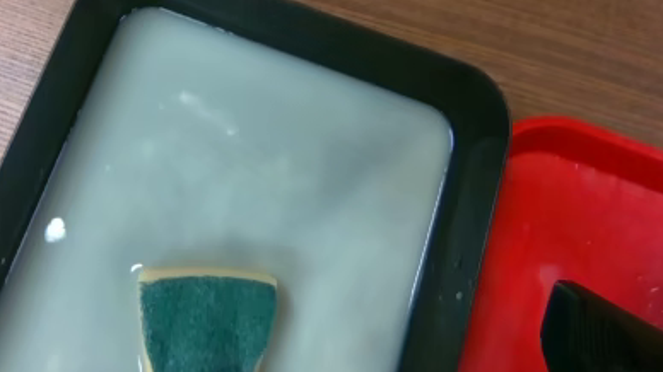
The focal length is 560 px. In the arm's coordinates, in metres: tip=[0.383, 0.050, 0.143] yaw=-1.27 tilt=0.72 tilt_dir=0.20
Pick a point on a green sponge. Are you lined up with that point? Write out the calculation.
Green sponge: pixel (207, 306)
Spot straight below the gripper: (236, 287)
Error right in the image ≈ -0.011 m
Error up in the image ≈ -0.007 m
Image right, in the arm's axes = (cos(yaw), sin(yaw)) = (cos(-1.27), sin(-1.27)) = (0.296, -0.955)
Image up, in the arm's axes = (-sin(yaw), cos(yaw)) = (0.955, 0.296)
Move = error right × image right + error up × image up = -0.011 × (0.296, -0.955) + (-0.007) × (0.955, 0.296) = (-0.010, 0.008) m
New position = tip + move = (0.383, 0.050) + (-0.010, 0.008) = (0.373, 0.058) m
Length of the move = √((-0.010)² + 0.008²) = 0.013 m
Lined up (within 0.02 m)? 0.013 < 0.02, so yes
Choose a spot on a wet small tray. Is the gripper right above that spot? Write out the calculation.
Wet small tray: pixel (621, 219)
Spot straight below the gripper: (236, 287)
Error right in the image ≈ 0.187 m
Error up in the image ≈ 0.031 m
Image right, in the arm's axes = (cos(yaw), sin(yaw)) = (cos(-1.27), sin(-1.27)) = (0.296, -0.955)
Image up, in the arm's axes = (-sin(yaw), cos(yaw)) = (0.955, 0.296)
Move = error right × image right + error up × image up = 0.187 × (0.296, -0.955) + 0.031 × (0.955, 0.296) = (0.085, -0.169) m
New position = tip + move = (0.383, 0.050) + (0.085, -0.169) = (0.468, -0.119) m
Length of the move = √(0.085² + (-0.169)²) = 0.189 m
Lined up (within 0.02 m)? 0.189 ≥ 0.02, so no
